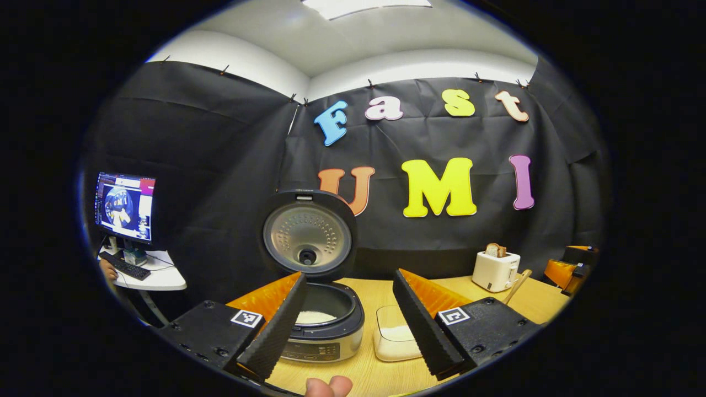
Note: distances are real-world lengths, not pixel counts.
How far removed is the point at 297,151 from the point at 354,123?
0.400 metres

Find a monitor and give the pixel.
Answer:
(124,207)

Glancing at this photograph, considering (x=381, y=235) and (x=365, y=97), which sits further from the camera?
(x=365, y=97)

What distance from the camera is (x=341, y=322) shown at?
0.213 m

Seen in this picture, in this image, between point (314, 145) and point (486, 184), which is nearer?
point (486, 184)

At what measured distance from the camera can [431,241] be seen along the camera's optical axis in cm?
68.7

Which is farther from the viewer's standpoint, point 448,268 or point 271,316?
point 448,268

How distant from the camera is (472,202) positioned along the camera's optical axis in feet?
2.051

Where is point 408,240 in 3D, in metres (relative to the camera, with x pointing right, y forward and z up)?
(0.249, 0.724, -0.201)

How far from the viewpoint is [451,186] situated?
0.672 meters

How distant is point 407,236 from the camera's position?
2.391 ft

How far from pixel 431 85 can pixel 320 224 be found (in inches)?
41.27

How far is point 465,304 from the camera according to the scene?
0.234 ft

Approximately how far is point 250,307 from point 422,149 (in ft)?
2.784

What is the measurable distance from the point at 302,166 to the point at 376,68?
1.336 m

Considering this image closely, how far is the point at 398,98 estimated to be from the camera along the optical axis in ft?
2.716

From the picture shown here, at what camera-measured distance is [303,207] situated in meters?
0.334

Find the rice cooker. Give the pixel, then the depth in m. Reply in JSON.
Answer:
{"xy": [324, 325], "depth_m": 0.197}

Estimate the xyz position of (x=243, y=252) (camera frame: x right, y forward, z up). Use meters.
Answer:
(-0.595, 0.794, -0.324)
